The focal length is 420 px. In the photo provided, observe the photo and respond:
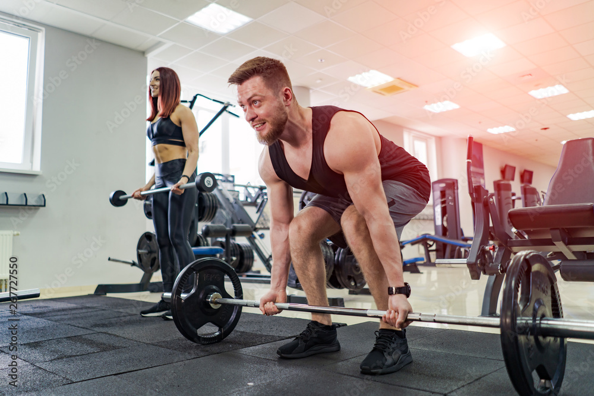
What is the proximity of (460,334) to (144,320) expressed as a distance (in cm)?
157

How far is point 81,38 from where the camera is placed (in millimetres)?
4285

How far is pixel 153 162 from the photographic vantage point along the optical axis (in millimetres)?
2615

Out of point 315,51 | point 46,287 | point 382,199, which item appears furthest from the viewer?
point 315,51

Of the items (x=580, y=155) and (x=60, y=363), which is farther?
(x=580, y=155)

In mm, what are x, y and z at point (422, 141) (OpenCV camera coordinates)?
(2727, -1231, 9117)

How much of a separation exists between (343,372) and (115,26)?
13.4 ft

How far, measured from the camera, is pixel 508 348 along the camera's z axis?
2.77ft

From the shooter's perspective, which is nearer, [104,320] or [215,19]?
[104,320]

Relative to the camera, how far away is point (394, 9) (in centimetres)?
388

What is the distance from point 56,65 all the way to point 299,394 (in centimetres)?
423

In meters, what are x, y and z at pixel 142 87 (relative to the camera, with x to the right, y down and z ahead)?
(-1.74, -1.24, 4.70)

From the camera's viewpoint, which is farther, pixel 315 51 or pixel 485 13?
pixel 315 51

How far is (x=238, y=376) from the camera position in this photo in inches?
47.7

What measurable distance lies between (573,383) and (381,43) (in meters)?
4.14

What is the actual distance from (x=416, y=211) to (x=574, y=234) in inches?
39.1

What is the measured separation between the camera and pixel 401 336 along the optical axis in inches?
51.5

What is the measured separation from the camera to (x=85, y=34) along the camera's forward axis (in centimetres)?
429

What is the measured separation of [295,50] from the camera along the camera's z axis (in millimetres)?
4758

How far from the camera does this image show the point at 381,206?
124cm

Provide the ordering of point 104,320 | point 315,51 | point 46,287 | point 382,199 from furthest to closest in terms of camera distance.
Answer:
1. point 315,51
2. point 46,287
3. point 104,320
4. point 382,199

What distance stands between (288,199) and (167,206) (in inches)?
42.7

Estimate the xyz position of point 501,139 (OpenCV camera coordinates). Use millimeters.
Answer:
(4542, -1296, 9305)
